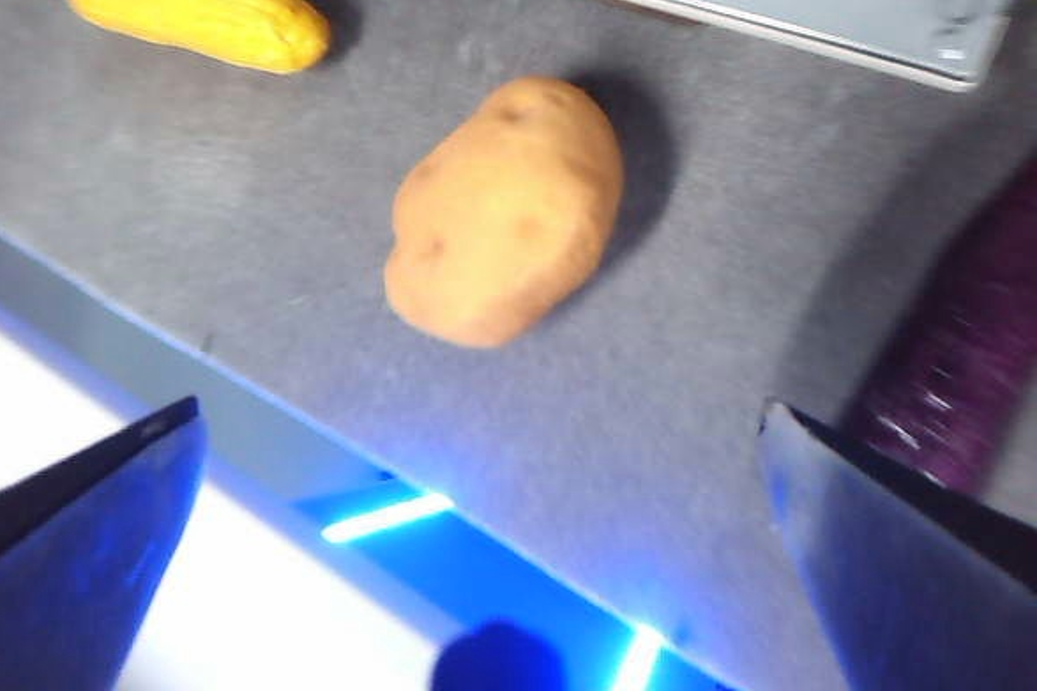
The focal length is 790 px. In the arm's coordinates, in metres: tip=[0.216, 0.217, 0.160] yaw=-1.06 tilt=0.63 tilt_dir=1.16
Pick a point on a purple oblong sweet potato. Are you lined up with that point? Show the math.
Purple oblong sweet potato: pixel (967, 356)
Spot straight below the gripper: (659, 391)
Error right in the image ≈ 0.085 m
Error up in the image ≈ 0.013 m
Image right, in the arm's axes = (cos(yaw), sin(yaw)) = (cos(-1.06), sin(-1.06)) = (0.489, -0.872)
Image up, in the arm's axes = (-sin(yaw), cos(yaw)) = (0.872, 0.489)
Move = error right × image right + error up × image up = 0.085 × (0.489, -0.872) + 0.013 × (0.872, 0.489) = (0.053, -0.068) m
Goal = tip + move = (0.216, 0.217) + (0.053, -0.068) = (0.269, 0.149) m
Distance to move = √(0.053² + (-0.068)²) = 0.086 m
Lined up (within 0.02 m)? 0.086 ≥ 0.02, so no
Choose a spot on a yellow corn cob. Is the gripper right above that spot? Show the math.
Yellow corn cob: pixel (198, 6)
Spot straight below the gripper: (659, 391)
Error right in the image ≈ -0.171 m
Error up in the image ≈ 0.147 m
Image right, in the arm's axes = (cos(yaw), sin(yaw)) = (cos(-1.06), sin(-1.06)) = (0.489, -0.872)
Image up, in the arm's axes = (-sin(yaw), cos(yaw)) = (0.872, 0.489)
Move = error right × image right + error up × image up = -0.171 × (0.489, -0.872) + 0.147 × (0.872, 0.489) = (0.045, 0.221) m
Goal = tip + move = (0.216, 0.217) + (0.045, 0.221) = (0.261, 0.438) m
Distance to move = √(0.045² + 0.221²) = 0.226 m
Lined up (within 0.02 m)? 0.226 ≥ 0.02, so no
